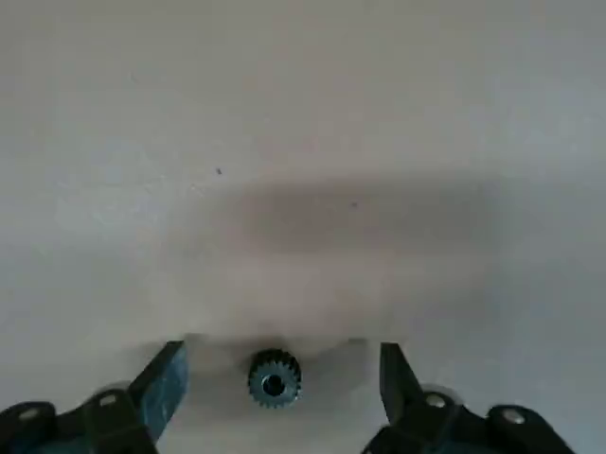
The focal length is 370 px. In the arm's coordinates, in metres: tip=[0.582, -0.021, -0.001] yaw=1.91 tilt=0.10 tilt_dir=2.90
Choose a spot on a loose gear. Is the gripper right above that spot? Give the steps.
Loose gear: pixel (274, 378)
Spot straight below the gripper: (285, 351)
Gap right in the picture ≈ -0.005 m
Gap up in the picture ≈ -0.010 m
Picture right, in the arm's axes = (cos(yaw), sin(yaw)) = (cos(1.91), sin(1.91)) = (-0.333, 0.943)
Picture up, in the arm's axes = (-sin(yaw), cos(yaw)) = (-0.943, -0.333)
Move = gap right × picture right + gap up × picture up = -0.005 × (-0.333, 0.943) + (-0.010) × (-0.943, -0.333) = (0.011, -0.001) m
Goal = tip + move = (0.582, -0.021) + (0.011, -0.001) = (0.593, -0.022) m
Length of the move = √(0.011² + (-0.001)²) = 0.011 m
Lined up (within 0.02 m)? 0.011 < 0.02, so yes
